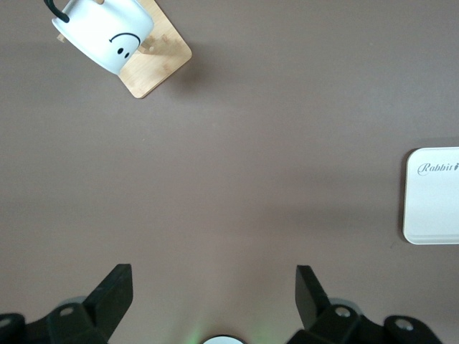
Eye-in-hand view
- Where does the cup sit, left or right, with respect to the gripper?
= left
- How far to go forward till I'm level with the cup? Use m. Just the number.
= 0.169
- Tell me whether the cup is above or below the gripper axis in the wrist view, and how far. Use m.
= 0.213 up
